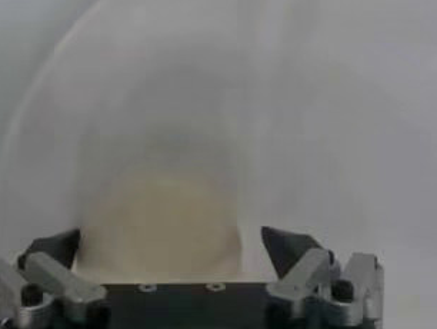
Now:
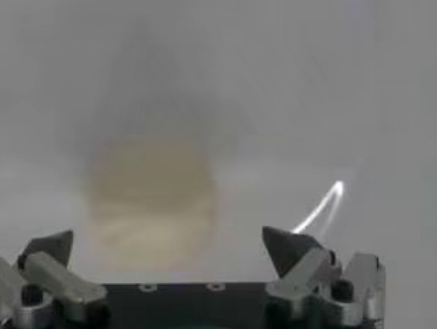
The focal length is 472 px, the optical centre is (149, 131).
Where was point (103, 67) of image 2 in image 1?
[257, 228]
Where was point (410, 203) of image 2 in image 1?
out of view
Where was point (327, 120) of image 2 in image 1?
out of view
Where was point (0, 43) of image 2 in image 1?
[154, 194]
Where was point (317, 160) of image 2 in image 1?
out of view
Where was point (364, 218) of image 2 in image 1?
out of view
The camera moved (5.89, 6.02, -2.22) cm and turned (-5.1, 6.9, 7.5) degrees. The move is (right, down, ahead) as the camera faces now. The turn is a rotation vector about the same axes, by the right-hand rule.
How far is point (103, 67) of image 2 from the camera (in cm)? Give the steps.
In image 1: (257, 228)
Lens distortion: small
With the camera's turn undone = (257, 228) rotated by (5.1, -6.9, -7.5) degrees = (206, 173)
Parallax in y = 173 − 67 = 106 px
Pixels from centre = 173 − 131 = 42 px
Depth = (focal length × move down − pixels from centre × move ahead) / parallax = (472 × 6.02 − 42 × (-2.22)) / 106 = (2841.44 − (-93.24)) / 106 = 2934.68 / 106 = 27.7 cm
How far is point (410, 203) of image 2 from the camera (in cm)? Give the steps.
In image 1: out of view, so can't triangulate
Depth by eye ≈ 35.9 cm
